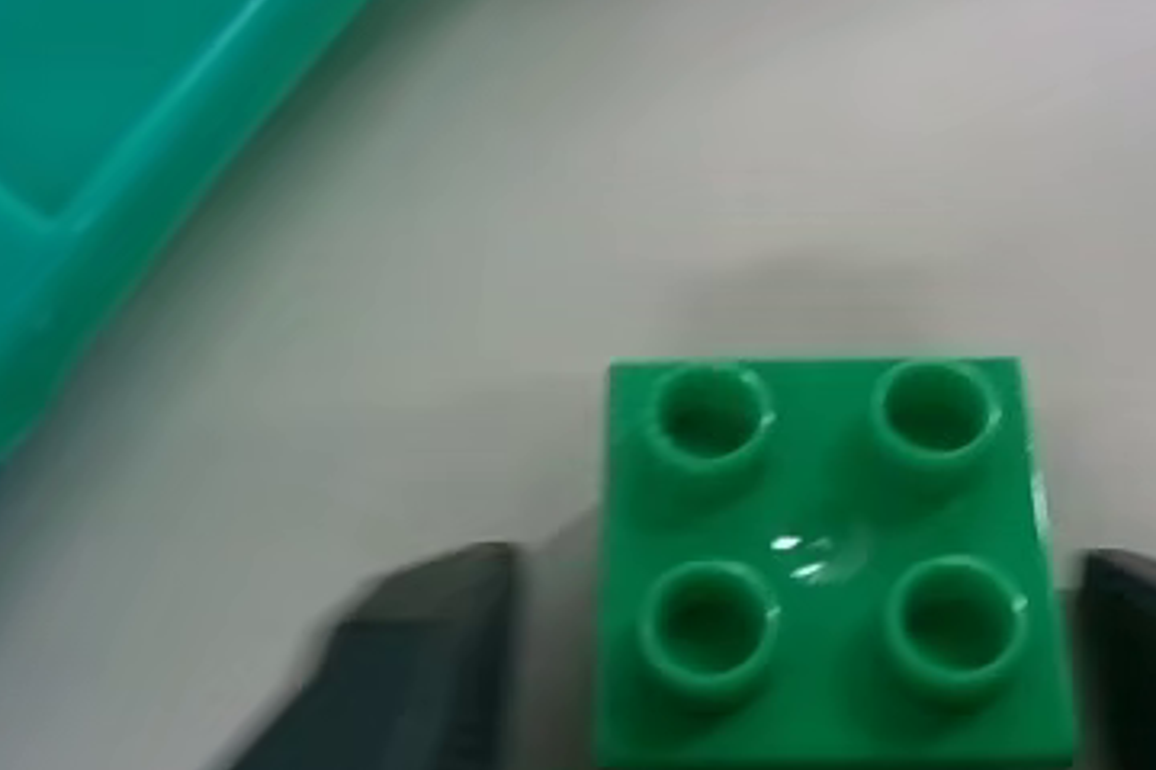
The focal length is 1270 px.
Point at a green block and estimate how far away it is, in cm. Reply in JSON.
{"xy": [830, 614], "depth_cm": 8.9}
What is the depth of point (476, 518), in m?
0.101
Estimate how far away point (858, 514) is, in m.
0.091
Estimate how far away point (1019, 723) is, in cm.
8.5
